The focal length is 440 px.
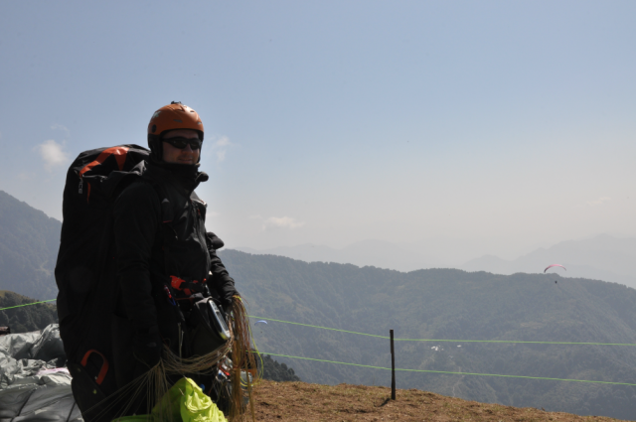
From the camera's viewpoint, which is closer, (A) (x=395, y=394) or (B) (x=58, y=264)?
(B) (x=58, y=264)

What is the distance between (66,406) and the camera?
4.45 meters

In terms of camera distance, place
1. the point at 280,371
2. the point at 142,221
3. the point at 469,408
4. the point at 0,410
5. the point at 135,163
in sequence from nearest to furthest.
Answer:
1. the point at 142,221
2. the point at 135,163
3. the point at 0,410
4. the point at 469,408
5. the point at 280,371

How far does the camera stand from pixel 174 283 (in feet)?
8.19

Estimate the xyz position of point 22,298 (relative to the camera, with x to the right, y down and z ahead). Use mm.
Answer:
(-43082, 12743, 63625)

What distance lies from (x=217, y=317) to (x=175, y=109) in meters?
1.27

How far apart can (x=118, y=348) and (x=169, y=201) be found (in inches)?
33.1

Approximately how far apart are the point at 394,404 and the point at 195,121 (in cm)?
647

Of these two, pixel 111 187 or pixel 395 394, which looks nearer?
pixel 111 187

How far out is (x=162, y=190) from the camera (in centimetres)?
252

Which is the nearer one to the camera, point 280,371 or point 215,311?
point 215,311

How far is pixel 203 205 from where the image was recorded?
9.59 feet

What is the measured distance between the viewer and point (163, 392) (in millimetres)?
2281

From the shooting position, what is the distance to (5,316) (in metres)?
38.5

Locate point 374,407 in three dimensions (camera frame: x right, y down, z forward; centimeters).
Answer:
(92, 324, 719)

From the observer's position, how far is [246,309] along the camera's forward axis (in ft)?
10.4

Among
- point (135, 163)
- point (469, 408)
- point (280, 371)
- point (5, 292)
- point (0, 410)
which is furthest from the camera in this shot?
point (5, 292)

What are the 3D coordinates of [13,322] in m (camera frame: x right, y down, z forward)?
(-24.90, 9.10, 35.69)

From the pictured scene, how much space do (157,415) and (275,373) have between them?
1480 inches

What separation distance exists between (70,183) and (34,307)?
4660 centimetres

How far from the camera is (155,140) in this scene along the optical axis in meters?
2.61

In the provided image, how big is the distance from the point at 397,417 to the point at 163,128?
231 inches

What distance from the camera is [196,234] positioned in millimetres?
2670
